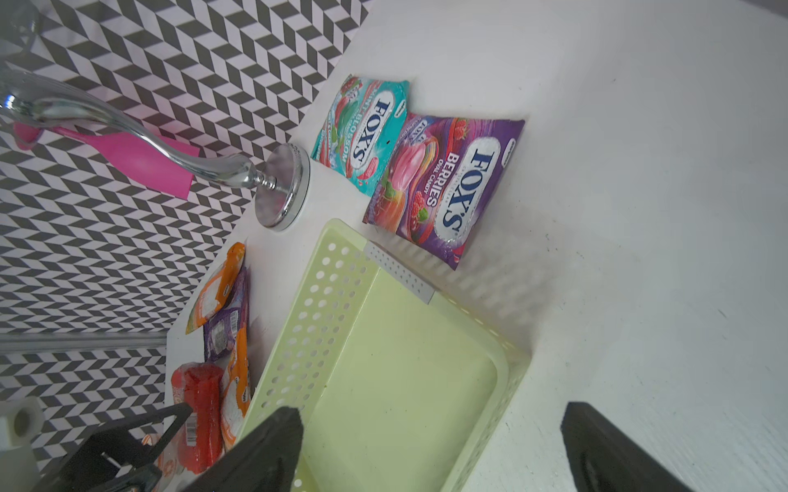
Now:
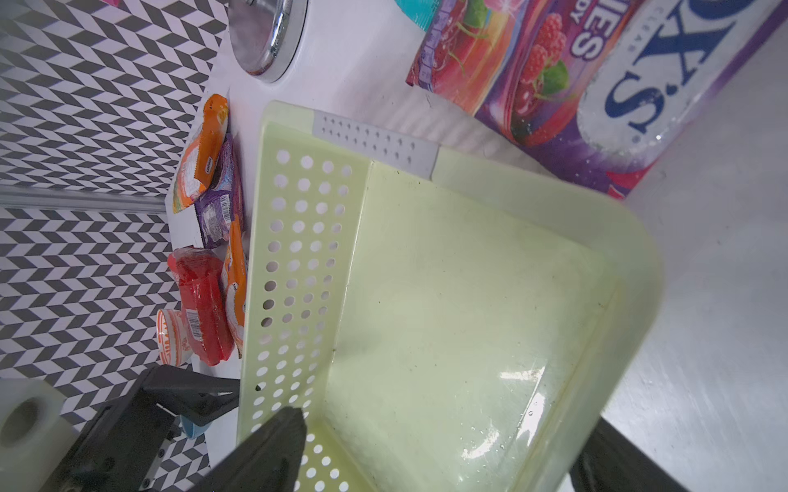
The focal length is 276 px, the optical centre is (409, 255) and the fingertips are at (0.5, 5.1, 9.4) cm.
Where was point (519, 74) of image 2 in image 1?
[410, 214]
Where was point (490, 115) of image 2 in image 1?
[401, 232]
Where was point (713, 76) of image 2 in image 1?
[473, 208]
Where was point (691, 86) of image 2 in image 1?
[469, 212]
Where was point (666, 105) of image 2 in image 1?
[462, 220]
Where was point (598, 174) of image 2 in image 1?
[447, 251]
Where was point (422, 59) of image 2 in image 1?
[369, 211]
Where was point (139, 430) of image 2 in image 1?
out of view
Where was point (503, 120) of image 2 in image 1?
[407, 233]
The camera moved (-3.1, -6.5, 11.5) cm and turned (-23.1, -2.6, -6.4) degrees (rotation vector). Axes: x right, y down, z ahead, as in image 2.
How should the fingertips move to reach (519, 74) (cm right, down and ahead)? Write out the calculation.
Same point in image 1: (410, 214)
Lens distortion: small
Without the rotation = (410, 214) rotated by (23.1, 2.6, 6.4) degrees = (436, 87)
Disparity in x = 436 - 519 = -83 px
Pixels from centre = 436 - 409 = 27 px
Depth = (focal length * move right - pixels from centre * move ahead) / disparity = (276 * (-3.1) - 27 * 11.5) / (-83) = (-855.6 - 310.5) / (-83) = -1166.1 / (-83) = 14.0 cm
Right of the camera ≈ 5.6 cm
Down from the camera ≈ -8.6 cm
Offset = (right, down, depth) - fingertips = (5.6, -8.6, 14.0) - (0.5, 5.1, 9.4) = (5.1, -13.7, 4.6) cm
Between the fingers? no
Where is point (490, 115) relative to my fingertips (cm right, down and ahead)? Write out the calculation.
Same point in image 1: (401, 232)
Lens distortion: small
Without the rotation = (401, 232) rotated by (23.1, 2.6, 6.4) degrees = (423, 109)
Disparity in x = 423 - 490 = -67 px
Pixels from centre = 423 - 409 = 14 px
Depth = (focal length * move right - pixels from centre * move ahead) / disparity = (276 * (-3.1) - 14 * 11.5) / (-67) = (-855.6 - 161) / (-67) = -1016.6 / (-67) = 15.2 cm
Right of the camera ≈ 4.5 cm
Down from the camera ≈ -7.3 cm
Offset = (right, down, depth) - fingertips = (4.5, -7.3, 15.2) - (0.5, 5.1, 9.4) = (4.0, -12.4, 5.8) cm
Between the fingers? no
